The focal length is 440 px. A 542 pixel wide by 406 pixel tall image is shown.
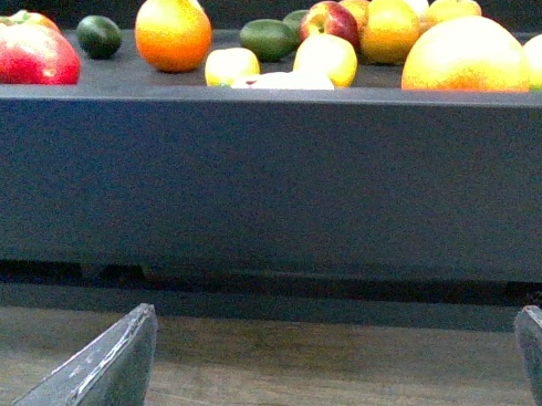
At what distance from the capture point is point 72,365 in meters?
0.077

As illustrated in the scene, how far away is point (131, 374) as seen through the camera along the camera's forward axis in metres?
0.086

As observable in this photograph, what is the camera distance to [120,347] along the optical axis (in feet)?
0.270

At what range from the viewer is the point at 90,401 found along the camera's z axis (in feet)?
0.240

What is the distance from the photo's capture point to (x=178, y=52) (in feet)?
1.800

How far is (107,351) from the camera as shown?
0.081 m

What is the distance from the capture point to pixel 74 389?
71 millimetres
